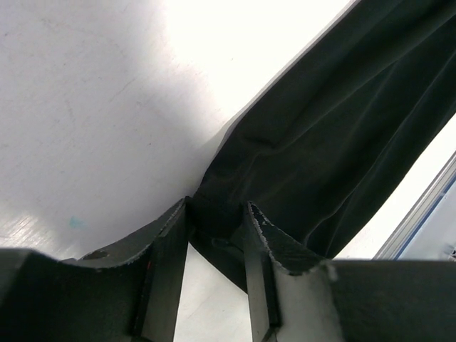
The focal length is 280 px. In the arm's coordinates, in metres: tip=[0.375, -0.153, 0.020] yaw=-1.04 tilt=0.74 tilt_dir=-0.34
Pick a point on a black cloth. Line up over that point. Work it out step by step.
Black cloth: at (328, 142)
Spot straight below the gripper: (209, 200)
Offset right in the image ≈ 0.098 m
Offset up in the image ≈ 0.015 m
Image right, in the arm's axes = (cos(yaw), sin(yaw)) = (cos(-1.04), sin(-1.04)) = (0.506, -0.862)
Image up, in the arm's axes = (-sin(yaw), cos(yaw)) = (0.862, 0.506)
Move = offset right × image right + offset up × image up = 0.098 × (0.506, -0.862) + 0.015 × (0.862, 0.506) = (0.063, -0.077) m
Goal = tip + move = (0.375, -0.153) + (0.063, -0.077) = (0.438, -0.230) m
Length of the move = √(0.063² + (-0.077)²) = 0.099 m
Lined up to begin with (within 0.02 m)? 0.099 ≥ 0.02, so no
